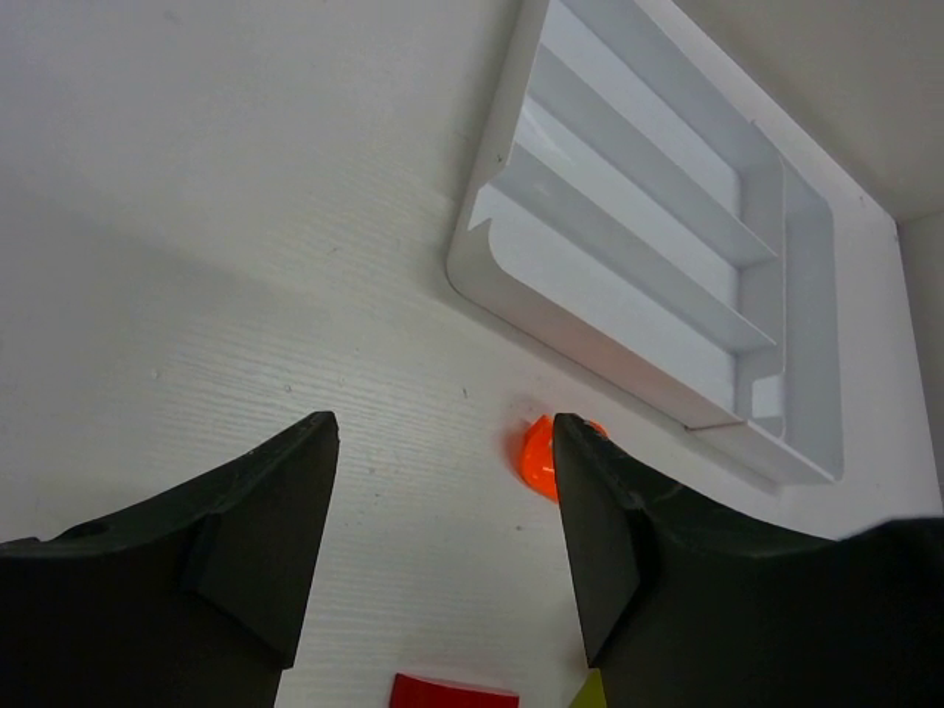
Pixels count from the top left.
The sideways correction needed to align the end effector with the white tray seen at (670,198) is 0.15m to the right.
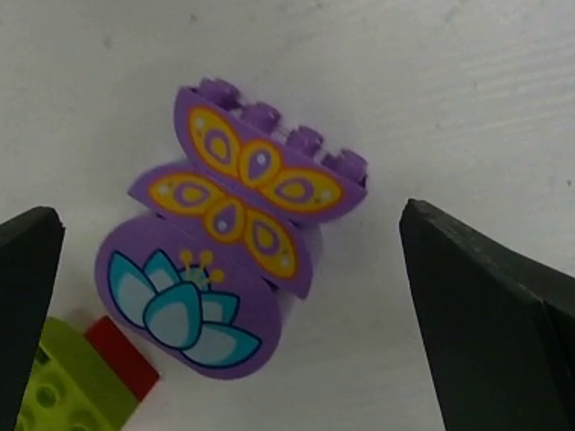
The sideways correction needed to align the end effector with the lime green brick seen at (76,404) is 0.05m to the left.
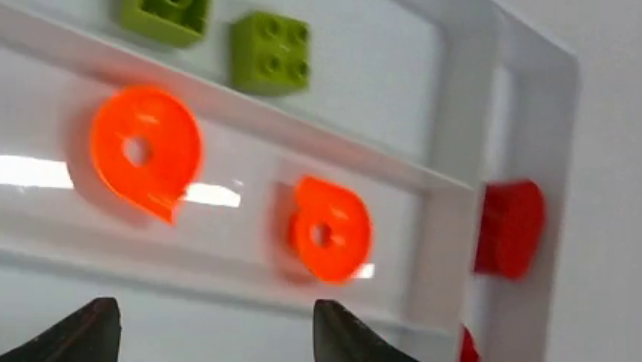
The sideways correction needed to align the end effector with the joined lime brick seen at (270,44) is 0.02m to the right.
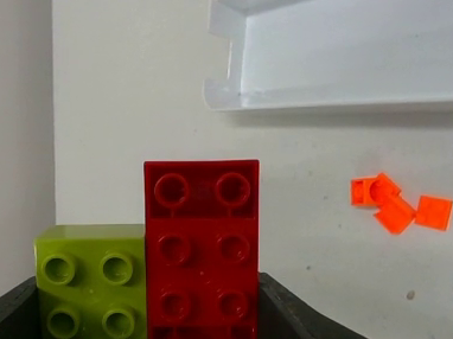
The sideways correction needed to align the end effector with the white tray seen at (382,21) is 0.13m to the right.
